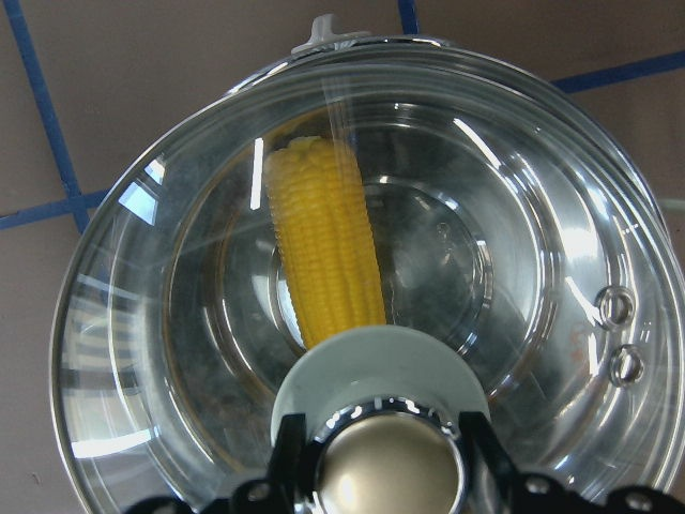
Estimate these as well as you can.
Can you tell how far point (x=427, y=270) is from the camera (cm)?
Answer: 29.8 cm, roughly.
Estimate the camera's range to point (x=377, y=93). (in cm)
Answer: Approximately 20.2 cm.
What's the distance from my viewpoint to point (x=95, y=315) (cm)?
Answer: About 19.4 cm.
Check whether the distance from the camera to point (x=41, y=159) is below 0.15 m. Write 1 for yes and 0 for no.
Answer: 0
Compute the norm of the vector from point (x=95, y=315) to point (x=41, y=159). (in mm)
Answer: Looks like 191 mm.
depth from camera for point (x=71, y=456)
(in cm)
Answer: Point (x=71, y=456) sits about 18.8 cm away.
